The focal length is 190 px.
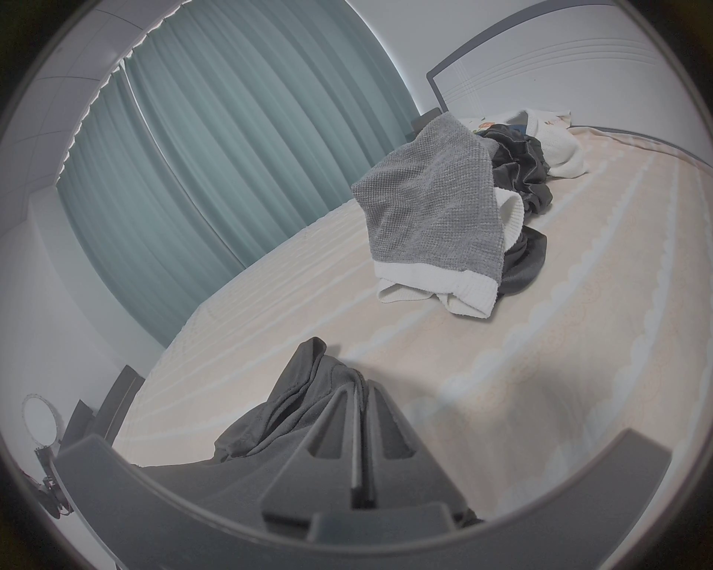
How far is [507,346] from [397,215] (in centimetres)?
16.7

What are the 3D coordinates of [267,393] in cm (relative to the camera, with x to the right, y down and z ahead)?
(-9.8, 12.1, 18.5)

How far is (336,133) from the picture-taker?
1.081 metres

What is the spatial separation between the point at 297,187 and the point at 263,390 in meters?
1.297

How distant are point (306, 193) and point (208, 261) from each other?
92.6 centimetres

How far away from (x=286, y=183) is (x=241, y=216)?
0.395 metres

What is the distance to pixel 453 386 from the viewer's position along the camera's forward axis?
10.9cm

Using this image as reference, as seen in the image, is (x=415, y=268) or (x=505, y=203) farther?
(x=415, y=268)

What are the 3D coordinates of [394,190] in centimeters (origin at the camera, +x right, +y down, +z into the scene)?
(4.5, -11.1, 21.0)

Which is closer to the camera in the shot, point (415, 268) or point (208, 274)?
point (415, 268)

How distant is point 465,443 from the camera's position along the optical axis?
79mm

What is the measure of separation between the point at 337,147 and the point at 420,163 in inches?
48.60

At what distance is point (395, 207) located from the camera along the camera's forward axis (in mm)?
205

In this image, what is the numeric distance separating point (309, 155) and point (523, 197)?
1.307m

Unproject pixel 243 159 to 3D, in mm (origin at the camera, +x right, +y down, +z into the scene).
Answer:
(-743, -824, 1013)

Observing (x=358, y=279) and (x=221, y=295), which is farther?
(x=221, y=295)

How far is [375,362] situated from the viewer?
0.155m

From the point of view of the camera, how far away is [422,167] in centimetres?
19.4

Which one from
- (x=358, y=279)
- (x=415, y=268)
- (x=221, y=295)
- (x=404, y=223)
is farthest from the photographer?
(x=221, y=295)

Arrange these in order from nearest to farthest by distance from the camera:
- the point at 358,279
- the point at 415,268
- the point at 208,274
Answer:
the point at 415,268 → the point at 358,279 → the point at 208,274

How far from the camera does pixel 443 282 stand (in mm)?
145

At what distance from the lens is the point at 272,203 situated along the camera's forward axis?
1.198 metres

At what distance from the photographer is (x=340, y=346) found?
191 millimetres
